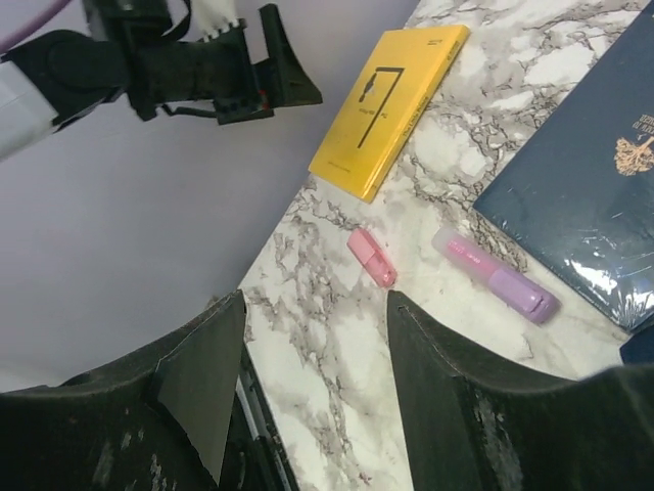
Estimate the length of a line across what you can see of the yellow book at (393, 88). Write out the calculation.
True span ~ 21.7 cm
Opposite edges: (336, 186), (430, 27)
Span in the image = sqrt((430 - 336)**2 + (186 - 27)**2) = 185 px
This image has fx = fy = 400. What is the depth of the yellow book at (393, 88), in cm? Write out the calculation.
Distance = focal length * true span / span in the image = 400 * 21.7 / 185 = 46.9 cm
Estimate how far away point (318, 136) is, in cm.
61.2
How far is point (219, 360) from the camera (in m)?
0.112
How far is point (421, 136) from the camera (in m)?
0.437
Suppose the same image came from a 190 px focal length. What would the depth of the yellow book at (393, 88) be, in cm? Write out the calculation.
Distance = focal length * true span / span in the image = 190 * 21.7 / 185 = 22.3 cm
